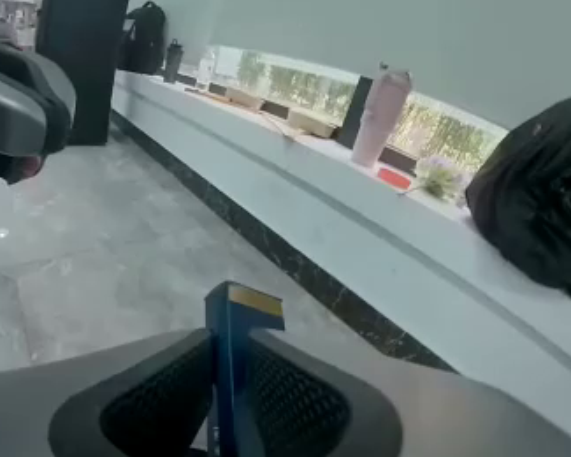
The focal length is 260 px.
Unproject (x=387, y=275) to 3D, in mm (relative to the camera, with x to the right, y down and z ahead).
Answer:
(245, 113, 637)

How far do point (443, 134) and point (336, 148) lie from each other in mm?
330

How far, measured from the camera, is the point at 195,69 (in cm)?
117.2

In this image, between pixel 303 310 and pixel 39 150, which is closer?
pixel 39 150

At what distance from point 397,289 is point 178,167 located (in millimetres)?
971

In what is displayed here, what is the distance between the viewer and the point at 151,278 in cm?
61.1

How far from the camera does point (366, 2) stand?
67.5cm

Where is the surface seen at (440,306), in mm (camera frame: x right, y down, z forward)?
(350, 178, 572)

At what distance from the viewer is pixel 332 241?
27.90 inches

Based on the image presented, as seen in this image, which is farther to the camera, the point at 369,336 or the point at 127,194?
the point at 127,194

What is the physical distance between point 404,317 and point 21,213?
3.626 feet

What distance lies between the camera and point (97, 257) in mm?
584

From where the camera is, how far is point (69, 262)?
0.527m

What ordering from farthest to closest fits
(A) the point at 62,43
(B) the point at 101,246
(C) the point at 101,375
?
(A) the point at 62,43 → (B) the point at 101,246 → (C) the point at 101,375

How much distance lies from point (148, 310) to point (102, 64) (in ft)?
3.960

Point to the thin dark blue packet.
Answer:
(227, 419)

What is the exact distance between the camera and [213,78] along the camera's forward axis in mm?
1102

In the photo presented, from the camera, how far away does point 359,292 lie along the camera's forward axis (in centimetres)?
69.3
